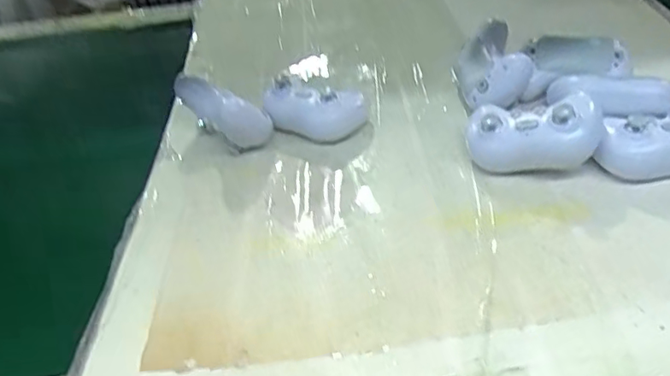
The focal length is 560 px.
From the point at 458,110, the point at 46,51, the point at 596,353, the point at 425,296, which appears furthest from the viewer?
the point at 46,51

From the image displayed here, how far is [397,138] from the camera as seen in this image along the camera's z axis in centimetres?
56.7

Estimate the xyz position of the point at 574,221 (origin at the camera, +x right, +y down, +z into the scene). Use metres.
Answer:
(0.198, 0.028, 0.462)

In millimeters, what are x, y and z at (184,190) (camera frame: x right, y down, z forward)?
(-156, 2, 582)

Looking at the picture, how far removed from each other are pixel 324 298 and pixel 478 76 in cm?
28.8

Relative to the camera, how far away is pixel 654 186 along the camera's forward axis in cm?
46.8

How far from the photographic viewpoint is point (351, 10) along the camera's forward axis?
0.823 meters

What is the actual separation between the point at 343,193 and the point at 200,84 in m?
0.199

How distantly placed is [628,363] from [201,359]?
282mm

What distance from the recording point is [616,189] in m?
0.472

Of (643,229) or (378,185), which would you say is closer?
(643,229)

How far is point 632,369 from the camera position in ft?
1.154

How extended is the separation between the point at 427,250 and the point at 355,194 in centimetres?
9.9

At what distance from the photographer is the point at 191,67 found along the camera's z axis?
77.9 cm

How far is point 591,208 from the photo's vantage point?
1.527 ft

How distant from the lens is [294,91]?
0.582 metres

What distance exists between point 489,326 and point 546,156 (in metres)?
0.175

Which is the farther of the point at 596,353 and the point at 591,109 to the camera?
the point at 591,109

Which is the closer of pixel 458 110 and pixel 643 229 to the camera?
pixel 643 229

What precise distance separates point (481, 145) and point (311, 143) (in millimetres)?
178

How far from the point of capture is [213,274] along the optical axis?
0.462 meters

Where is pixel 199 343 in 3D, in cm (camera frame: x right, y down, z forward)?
(-9.6, 11.1, 40.0)

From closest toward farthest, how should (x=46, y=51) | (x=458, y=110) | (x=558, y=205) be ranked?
(x=558, y=205), (x=458, y=110), (x=46, y=51)
